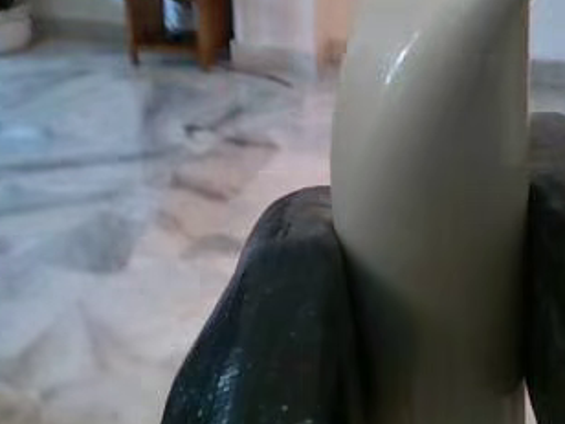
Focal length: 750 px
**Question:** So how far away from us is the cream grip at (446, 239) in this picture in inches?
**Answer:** Around 3 inches

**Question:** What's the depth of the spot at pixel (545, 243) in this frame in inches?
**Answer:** Around 3 inches

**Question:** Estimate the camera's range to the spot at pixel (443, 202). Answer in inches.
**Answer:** Around 3 inches

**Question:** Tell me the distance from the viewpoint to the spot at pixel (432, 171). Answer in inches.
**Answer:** Around 3 inches

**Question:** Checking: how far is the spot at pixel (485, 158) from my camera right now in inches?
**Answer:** Around 3 inches

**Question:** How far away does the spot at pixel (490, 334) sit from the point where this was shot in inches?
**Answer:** Around 3 inches

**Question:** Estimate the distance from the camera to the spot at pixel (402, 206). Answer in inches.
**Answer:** Around 3 inches

